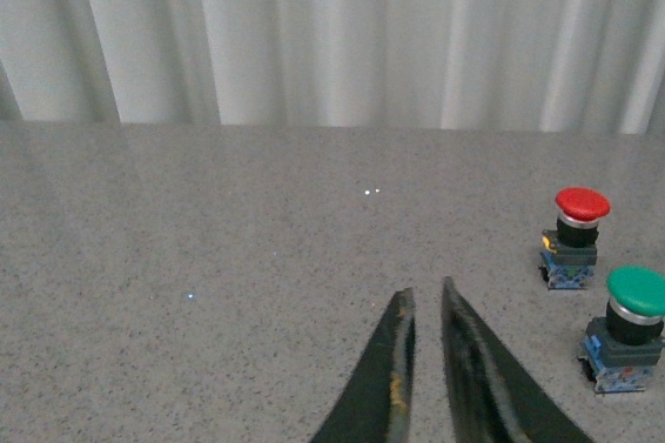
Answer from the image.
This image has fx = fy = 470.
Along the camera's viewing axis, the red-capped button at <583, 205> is 13 inches out.
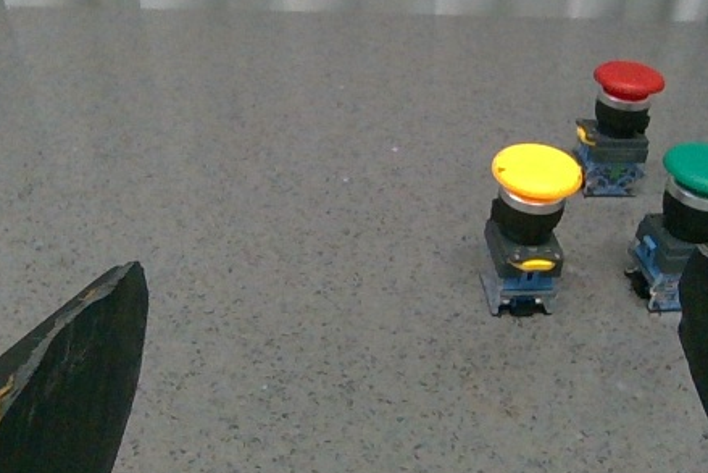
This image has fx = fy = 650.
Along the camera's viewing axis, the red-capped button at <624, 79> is 14 inches out.
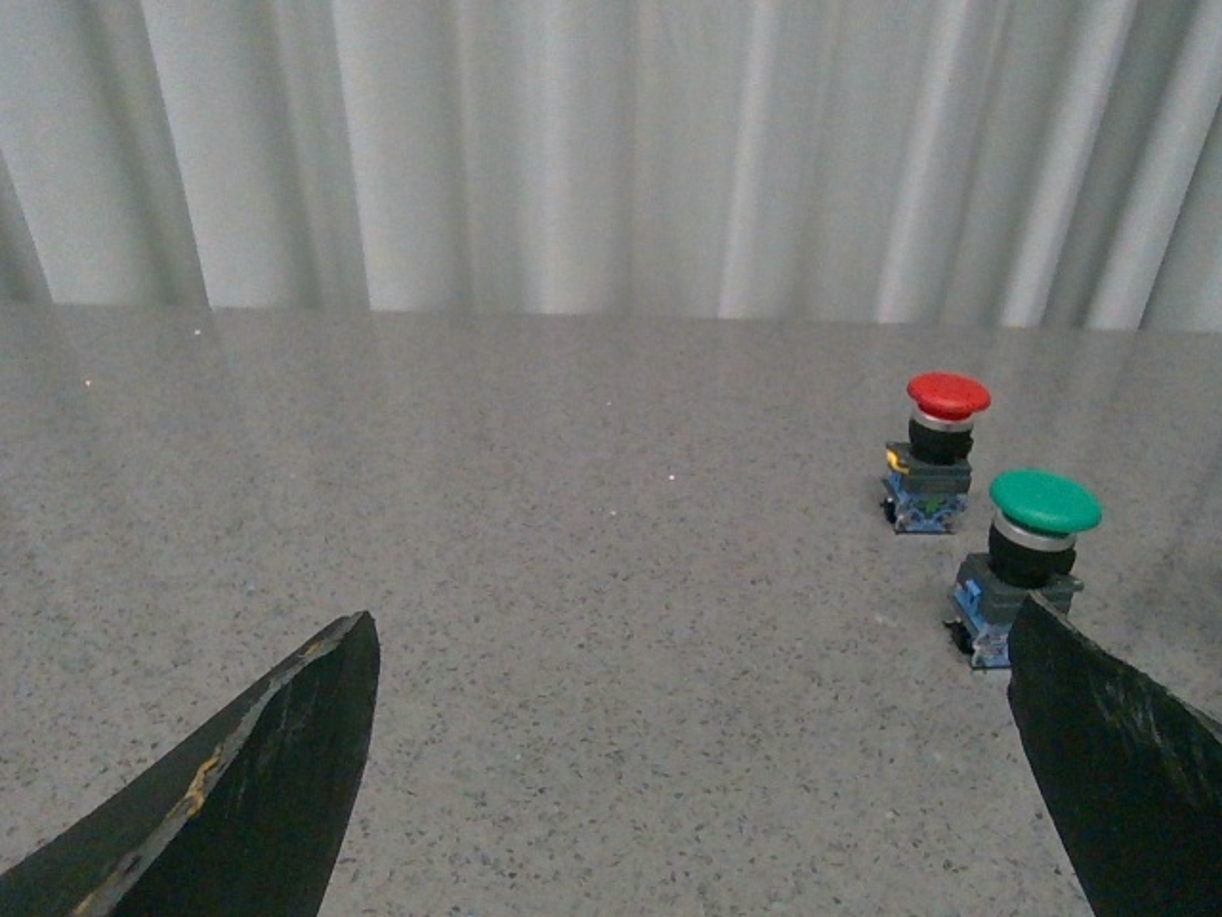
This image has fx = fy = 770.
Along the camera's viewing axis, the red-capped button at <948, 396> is 14 inches out.
